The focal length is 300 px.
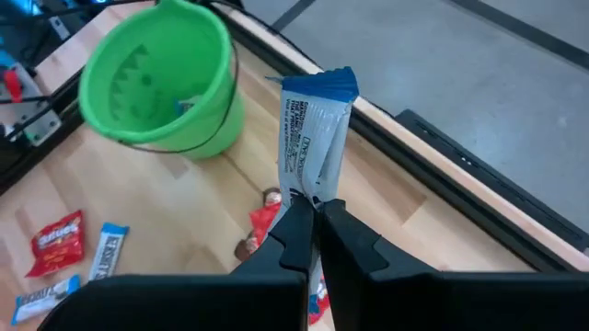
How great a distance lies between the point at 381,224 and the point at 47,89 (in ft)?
1.94

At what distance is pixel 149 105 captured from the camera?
1.282 ft

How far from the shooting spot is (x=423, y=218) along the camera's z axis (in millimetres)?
327

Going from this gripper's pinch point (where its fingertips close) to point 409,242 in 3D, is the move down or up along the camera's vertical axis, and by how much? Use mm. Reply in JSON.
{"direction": "down", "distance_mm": 66}

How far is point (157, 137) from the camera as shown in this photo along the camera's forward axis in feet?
0.89

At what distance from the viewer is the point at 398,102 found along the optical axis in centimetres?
129.4

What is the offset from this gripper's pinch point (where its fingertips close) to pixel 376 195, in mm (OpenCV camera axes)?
(86, 18, 237)

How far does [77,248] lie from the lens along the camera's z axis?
39.2 centimetres

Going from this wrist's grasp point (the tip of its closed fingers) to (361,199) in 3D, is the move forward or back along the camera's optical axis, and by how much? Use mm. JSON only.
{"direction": "forward", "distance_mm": 238}

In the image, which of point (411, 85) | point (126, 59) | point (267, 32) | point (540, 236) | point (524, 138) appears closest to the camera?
point (540, 236)

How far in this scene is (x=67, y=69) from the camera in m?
0.52

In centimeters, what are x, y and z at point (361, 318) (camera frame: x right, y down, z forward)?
(1.4, 3.1, 6.0)

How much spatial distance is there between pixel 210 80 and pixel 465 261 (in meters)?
0.37

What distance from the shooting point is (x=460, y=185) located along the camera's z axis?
0.32m

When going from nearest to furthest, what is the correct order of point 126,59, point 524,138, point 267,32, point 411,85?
point 126,59
point 267,32
point 524,138
point 411,85

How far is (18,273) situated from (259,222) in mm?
355

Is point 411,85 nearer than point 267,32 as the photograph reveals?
No

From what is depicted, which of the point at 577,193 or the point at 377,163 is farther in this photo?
the point at 577,193

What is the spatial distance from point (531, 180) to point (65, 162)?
1371mm

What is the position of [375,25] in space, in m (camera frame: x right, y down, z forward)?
(0.401, -0.679, 1.460)

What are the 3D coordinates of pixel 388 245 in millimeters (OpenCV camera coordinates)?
(22, 19, 70)

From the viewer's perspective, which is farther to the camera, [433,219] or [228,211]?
[228,211]

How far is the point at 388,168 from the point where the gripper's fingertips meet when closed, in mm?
265

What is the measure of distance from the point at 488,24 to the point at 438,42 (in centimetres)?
23.4

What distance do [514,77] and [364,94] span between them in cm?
61.2

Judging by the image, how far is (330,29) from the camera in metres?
1.51

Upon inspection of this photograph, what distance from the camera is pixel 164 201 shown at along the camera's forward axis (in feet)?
1.31
